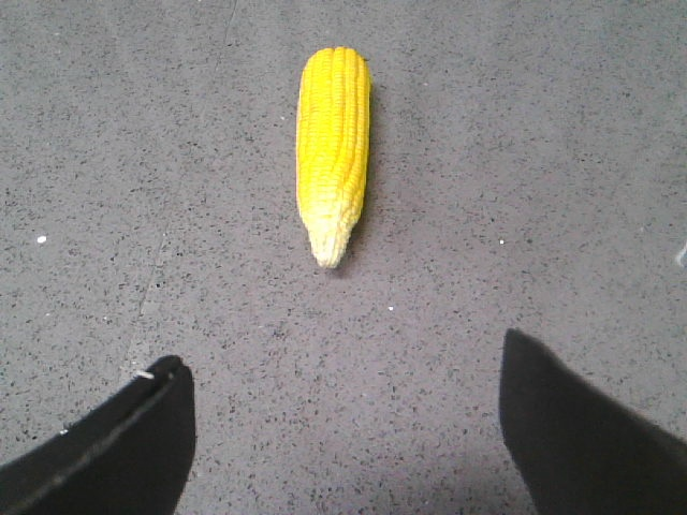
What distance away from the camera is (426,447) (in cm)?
26.8

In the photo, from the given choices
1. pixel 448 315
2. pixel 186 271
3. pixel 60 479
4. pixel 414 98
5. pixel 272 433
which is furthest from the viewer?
pixel 414 98

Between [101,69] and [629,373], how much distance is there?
0.450 metres

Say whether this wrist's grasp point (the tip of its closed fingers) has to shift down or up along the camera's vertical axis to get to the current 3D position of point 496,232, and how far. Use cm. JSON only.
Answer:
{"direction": "up", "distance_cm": 4.0}

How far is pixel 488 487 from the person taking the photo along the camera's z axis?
0.841 ft

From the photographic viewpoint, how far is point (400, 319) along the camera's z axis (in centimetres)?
30.9

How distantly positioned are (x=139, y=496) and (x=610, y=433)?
7.5 cm

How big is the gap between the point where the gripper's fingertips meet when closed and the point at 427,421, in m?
0.174

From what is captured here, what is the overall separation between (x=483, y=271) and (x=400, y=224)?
61 mm

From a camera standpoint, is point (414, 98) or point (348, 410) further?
point (414, 98)

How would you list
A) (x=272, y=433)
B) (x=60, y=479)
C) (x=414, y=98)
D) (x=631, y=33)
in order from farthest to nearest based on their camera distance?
(x=631, y=33), (x=414, y=98), (x=272, y=433), (x=60, y=479)

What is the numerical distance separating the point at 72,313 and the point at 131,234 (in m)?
0.062

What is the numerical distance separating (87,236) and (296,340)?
0.159 metres

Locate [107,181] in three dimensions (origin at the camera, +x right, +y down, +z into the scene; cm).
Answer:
(-16.4, -4.5, 37.6)

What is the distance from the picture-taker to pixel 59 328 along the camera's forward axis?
0.310 metres

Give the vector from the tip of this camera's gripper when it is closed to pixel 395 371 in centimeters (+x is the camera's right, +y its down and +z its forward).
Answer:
(2.7, 3.8, 17.4)

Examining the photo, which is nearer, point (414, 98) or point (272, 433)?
point (272, 433)

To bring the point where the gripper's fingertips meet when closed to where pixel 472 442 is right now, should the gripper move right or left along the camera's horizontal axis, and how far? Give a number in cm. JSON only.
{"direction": "right", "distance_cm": 6.4}

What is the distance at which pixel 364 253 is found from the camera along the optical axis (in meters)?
0.337

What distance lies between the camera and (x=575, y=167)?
37.6cm

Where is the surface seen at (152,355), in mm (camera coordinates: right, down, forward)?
(-105, 62, 299)

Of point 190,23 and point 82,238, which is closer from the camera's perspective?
point 82,238

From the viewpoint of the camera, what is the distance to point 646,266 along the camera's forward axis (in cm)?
32.7

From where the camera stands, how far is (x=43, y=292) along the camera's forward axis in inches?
12.74

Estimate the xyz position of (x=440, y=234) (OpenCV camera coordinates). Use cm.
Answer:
(6.6, -0.7, 34.5)

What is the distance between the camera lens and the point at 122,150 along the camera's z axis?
39.4 cm

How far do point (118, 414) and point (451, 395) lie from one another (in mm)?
224
